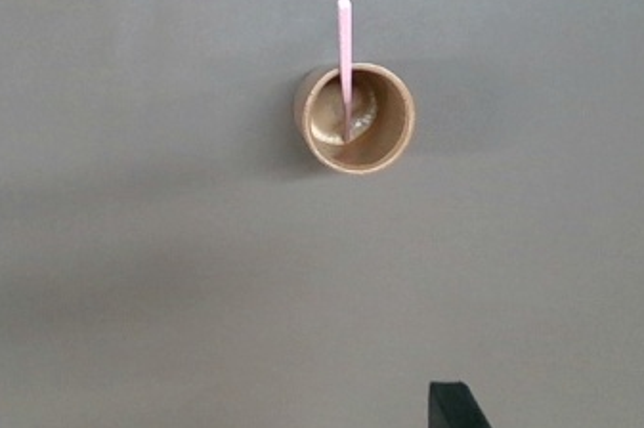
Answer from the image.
The lateral shift required before the jaws line up with the orange-brown cup near (x=381, y=127) is 11.1cm to the right.
The fingertips would draw level with the orange-brown cup near (x=381, y=127) after a forward move of 42.9cm.
In the end effector frame, the vertical misalignment between the approach axis and the orange-brown cup near (x=381, y=127) is 1.2cm up.
